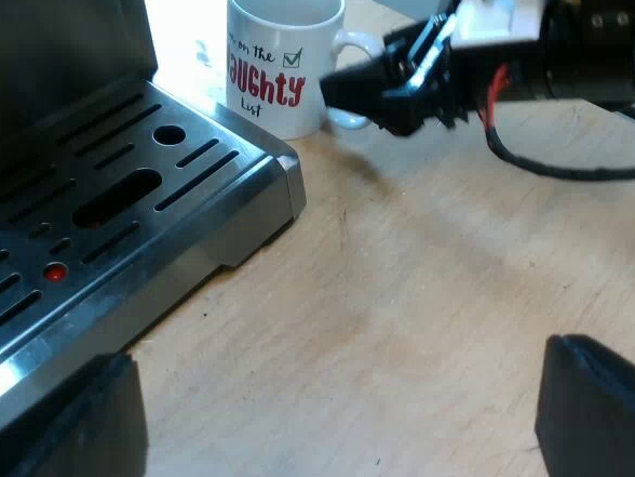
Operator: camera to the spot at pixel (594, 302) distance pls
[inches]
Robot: 16.6 in.
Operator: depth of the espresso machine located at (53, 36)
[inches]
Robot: 14.3 in.
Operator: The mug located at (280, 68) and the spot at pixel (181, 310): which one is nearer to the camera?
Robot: The spot at pixel (181, 310).
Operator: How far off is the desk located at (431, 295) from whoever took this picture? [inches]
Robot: 16.1 in.
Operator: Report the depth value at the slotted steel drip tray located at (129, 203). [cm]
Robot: 36.7 cm.
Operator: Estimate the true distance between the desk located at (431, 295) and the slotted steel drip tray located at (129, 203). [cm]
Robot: 18.9 cm.
